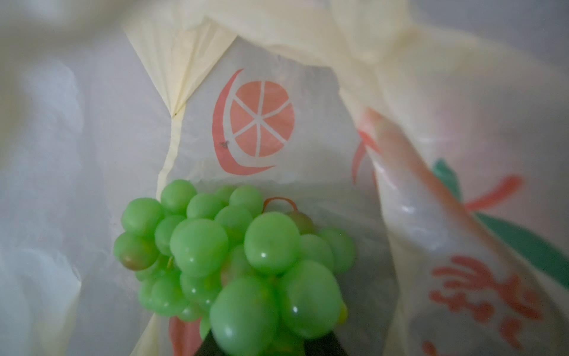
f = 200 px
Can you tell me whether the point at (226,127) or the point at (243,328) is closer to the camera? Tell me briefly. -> The point at (243,328), I think.
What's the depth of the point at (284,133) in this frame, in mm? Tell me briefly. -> Looks like 115 millimetres.
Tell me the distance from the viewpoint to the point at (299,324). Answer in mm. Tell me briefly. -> Maybe 62 millimetres.
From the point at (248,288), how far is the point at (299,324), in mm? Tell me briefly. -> Around 19 millimetres.
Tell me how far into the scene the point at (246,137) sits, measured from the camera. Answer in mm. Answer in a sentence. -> The point at (246,137) sits about 132 millimetres away.
